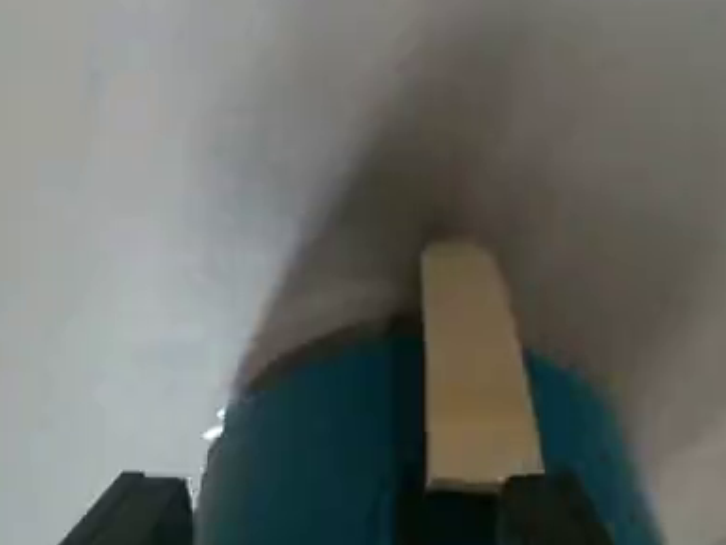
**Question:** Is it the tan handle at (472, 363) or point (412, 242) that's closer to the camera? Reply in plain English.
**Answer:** the tan handle at (472, 363)

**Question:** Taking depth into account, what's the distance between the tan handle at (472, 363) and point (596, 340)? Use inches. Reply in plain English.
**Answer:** My estimate is 5.0 inches.

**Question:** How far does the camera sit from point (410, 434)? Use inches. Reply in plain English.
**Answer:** Looks like 10.8 inches.

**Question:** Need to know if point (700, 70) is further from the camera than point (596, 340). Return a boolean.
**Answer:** False

